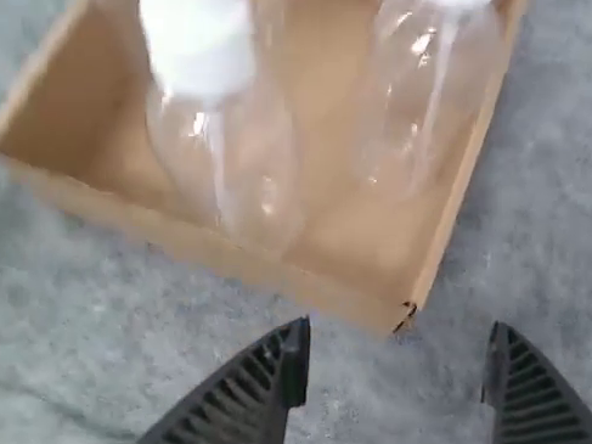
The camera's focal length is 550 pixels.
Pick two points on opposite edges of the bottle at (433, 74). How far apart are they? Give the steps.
True size ≈ 3.8 cm
Edges: (369, 64), (486, 84)
Apparent size = √((486 − 369)² + (84 − 64)²) = 119 px
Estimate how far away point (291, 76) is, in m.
0.253
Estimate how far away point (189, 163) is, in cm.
14.8
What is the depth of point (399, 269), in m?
0.223
